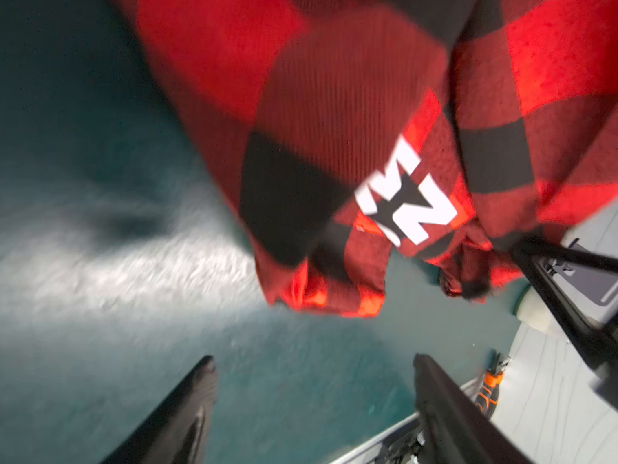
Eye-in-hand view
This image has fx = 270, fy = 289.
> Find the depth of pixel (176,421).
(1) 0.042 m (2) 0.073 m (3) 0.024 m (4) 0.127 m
(2)
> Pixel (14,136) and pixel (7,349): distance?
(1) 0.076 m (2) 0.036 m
(1)
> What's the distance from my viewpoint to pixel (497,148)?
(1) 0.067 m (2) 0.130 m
(2)
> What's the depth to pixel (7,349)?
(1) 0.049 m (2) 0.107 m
(2)
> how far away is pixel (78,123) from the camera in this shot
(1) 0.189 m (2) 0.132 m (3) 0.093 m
(3)
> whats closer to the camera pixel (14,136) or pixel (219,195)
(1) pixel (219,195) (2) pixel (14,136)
(2)
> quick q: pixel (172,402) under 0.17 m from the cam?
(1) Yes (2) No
(1)
